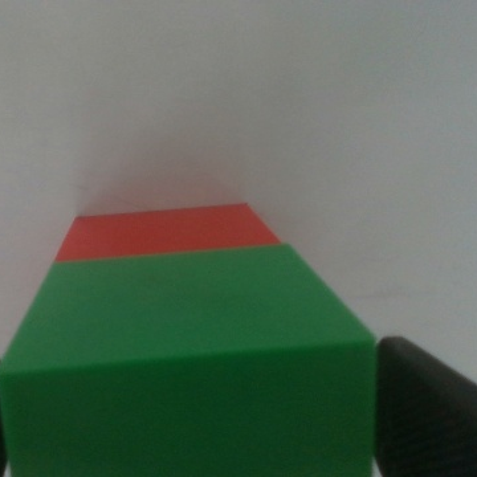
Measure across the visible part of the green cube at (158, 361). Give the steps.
Real size ~ 5.8 cm
Edge pixels: (3, 361), (374, 361)
Size in the image = 374 - 3 = 371 px
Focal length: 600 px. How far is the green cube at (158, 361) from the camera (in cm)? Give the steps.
Depth = focal length * real size / size in the image = 600 * 5.8 / 371 = 9.4 cm
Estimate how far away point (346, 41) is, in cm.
16.8
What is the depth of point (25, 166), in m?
0.168
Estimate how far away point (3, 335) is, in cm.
17.9
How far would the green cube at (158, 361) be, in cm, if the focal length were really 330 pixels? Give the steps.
Depth = focal length * real size / size in the image = 330 * 5.8 / 371 = 5.2 cm
